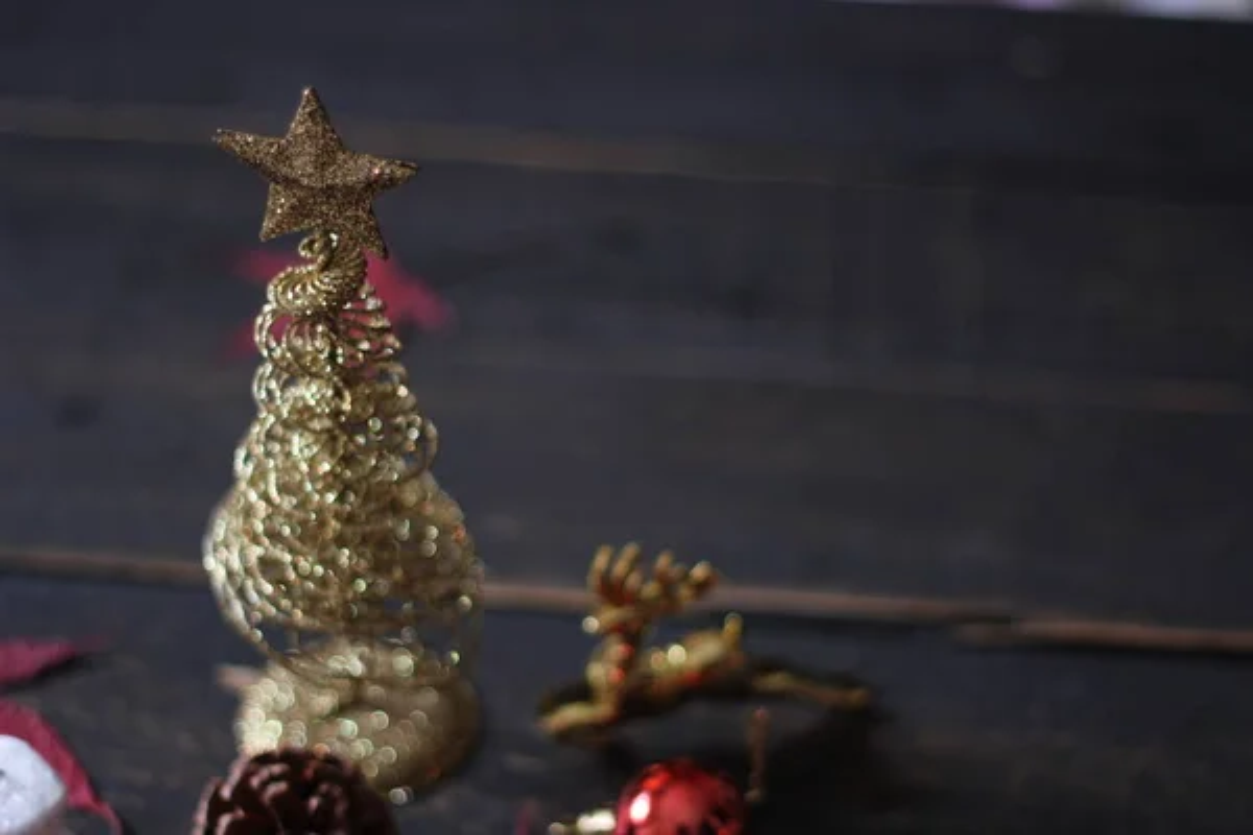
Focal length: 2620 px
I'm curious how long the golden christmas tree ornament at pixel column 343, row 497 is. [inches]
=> 6
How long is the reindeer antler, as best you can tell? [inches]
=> 1
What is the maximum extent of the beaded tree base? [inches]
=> 2
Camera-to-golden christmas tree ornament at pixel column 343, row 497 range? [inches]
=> 23
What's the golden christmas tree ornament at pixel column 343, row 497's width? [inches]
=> 2
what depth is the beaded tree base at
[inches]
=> 25
